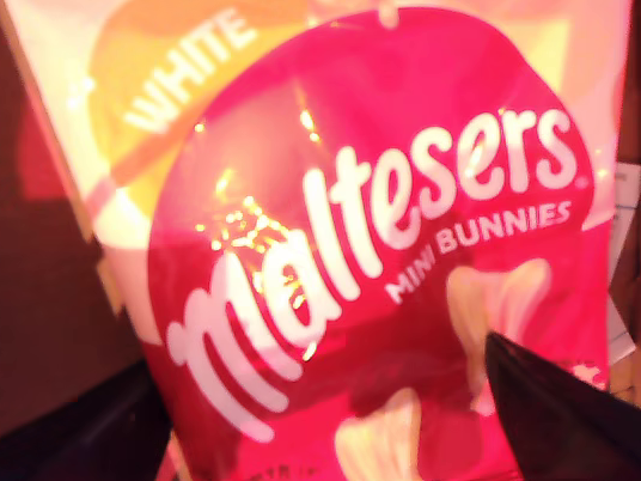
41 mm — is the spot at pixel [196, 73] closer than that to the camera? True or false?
False.
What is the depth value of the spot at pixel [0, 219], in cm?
The camera is 11.0 cm from the spot at pixel [0, 219].
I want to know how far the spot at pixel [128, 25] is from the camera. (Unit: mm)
The camera is 87 mm from the spot at pixel [128, 25].
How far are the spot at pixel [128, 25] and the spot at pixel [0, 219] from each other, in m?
0.051 m or so.
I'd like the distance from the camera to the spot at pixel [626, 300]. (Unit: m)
Roughly 0.154 m from the viewpoint.
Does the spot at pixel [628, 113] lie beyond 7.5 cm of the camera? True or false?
True.
